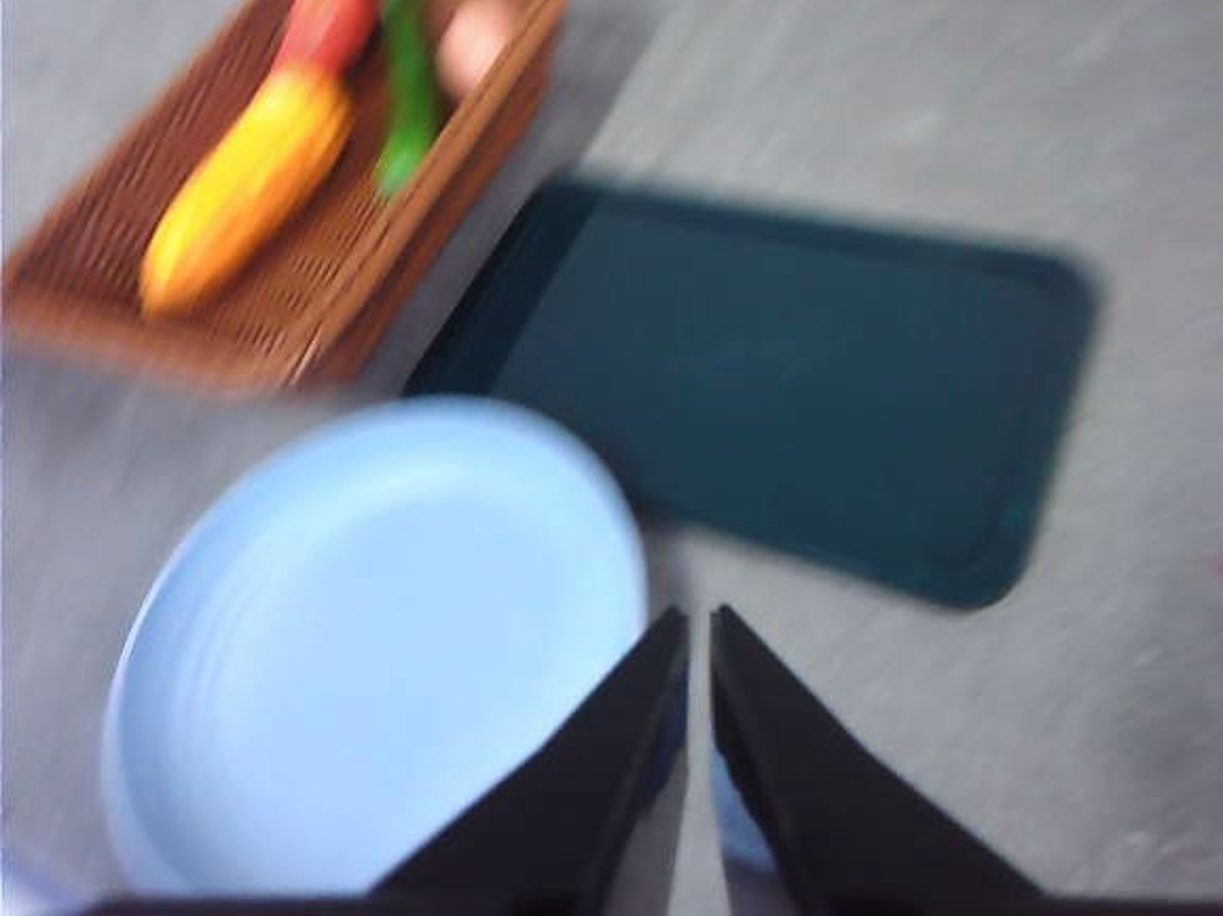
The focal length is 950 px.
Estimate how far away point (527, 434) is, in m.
0.38
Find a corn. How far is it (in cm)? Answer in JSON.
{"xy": [284, 142], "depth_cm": 48.8}
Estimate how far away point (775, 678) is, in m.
0.10
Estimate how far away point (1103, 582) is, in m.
0.32
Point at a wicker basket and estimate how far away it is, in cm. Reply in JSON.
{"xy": [307, 322], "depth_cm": 38.4}
